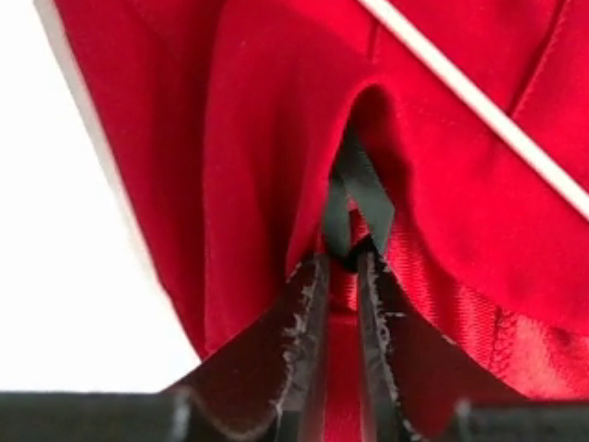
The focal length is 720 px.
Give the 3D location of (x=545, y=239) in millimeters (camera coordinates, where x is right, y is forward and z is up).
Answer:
(71, 199, -5)

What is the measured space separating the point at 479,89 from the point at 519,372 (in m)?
0.08

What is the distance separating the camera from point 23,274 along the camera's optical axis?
0.16 metres

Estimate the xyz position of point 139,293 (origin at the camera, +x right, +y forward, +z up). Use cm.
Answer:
(-3.5, 16.9, -1.6)

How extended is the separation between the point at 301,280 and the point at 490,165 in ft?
0.28

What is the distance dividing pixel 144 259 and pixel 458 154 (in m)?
0.08

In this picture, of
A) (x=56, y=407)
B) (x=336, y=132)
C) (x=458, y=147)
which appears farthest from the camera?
(x=458, y=147)

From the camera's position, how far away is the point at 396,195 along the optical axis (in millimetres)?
177

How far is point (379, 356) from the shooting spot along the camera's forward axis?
0.09 metres

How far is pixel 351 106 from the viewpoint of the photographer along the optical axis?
0.14 metres

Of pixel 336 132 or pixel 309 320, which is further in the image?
pixel 336 132

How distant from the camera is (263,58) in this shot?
0.15 m

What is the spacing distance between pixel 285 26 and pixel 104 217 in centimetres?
5.8

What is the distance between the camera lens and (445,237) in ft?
0.62

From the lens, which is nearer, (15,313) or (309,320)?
(309,320)

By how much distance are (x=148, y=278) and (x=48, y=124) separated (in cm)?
4.1

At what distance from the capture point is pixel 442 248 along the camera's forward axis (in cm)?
18.9

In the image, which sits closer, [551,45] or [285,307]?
[285,307]

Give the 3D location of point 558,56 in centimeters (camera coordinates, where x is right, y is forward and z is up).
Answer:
(6.9, 18.0, 4.3)

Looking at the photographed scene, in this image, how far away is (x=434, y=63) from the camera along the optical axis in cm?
17.6

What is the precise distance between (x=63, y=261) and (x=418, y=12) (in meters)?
0.10

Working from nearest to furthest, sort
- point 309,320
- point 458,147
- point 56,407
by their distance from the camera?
point 56,407, point 309,320, point 458,147

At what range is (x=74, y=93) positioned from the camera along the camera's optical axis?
157mm
